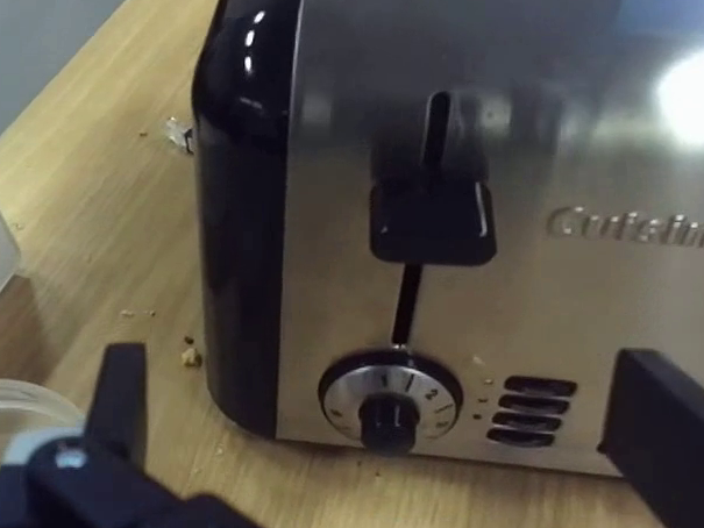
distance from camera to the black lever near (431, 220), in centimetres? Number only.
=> 23.2
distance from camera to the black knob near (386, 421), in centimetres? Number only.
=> 29.9
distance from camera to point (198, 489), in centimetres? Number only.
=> 33.0
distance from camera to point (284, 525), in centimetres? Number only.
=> 32.3
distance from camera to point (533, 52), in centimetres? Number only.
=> 24.6
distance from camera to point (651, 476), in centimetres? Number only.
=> 15.4
